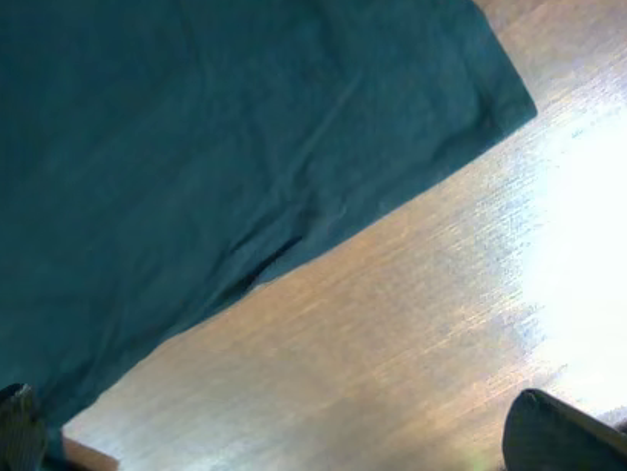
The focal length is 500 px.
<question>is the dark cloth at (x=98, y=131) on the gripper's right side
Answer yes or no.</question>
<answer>No.</answer>
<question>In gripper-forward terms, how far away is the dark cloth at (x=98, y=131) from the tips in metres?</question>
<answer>0.287m.</answer>
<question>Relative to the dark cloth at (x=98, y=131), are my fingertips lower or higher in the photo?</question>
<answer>Lower.</answer>
